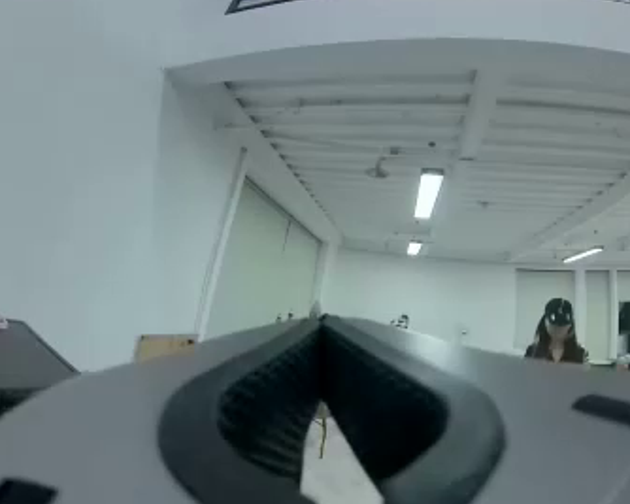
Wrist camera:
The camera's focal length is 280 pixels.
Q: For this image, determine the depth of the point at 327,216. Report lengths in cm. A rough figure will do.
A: Maybe 486 centimetres.
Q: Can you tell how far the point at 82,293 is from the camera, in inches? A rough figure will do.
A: I'd estimate 50 inches.
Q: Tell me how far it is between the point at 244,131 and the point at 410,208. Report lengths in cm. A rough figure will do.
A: About 243 centimetres.
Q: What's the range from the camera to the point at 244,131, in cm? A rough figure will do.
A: Roughly 230 centimetres from the viewpoint.
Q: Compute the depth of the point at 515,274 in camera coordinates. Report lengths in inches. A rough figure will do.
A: I'd estimate 217 inches.
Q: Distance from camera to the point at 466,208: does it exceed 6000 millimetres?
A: No
